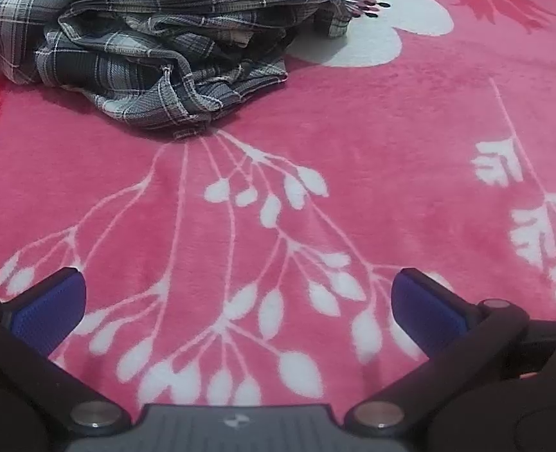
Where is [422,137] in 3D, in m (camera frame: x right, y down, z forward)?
(0.091, -0.053, 0.289)

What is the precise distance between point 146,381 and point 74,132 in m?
0.165

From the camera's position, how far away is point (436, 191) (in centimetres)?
25.8

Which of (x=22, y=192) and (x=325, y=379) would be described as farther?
(x=22, y=192)

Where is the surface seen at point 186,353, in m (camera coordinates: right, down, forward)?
(-0.036, 0.052, 0.189)

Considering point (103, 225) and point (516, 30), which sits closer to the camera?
point (103, 225)

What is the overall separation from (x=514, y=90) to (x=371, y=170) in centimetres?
16.7

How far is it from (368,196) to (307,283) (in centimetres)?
6.5

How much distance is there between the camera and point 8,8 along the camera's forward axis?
0.790 ft

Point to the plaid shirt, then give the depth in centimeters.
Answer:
[158,17], 24.1 centimeters

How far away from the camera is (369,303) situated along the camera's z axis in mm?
210

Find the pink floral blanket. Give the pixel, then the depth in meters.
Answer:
(421,126), 0.296 meters

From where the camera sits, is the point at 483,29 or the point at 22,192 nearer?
the point at 22,192

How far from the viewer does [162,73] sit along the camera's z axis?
0.838 feet

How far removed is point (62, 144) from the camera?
26.2 cm

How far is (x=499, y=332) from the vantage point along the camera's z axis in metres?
0.086

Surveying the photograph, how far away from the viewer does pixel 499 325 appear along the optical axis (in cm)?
8.9

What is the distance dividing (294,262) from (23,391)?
6.44 inches

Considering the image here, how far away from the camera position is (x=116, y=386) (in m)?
0.176
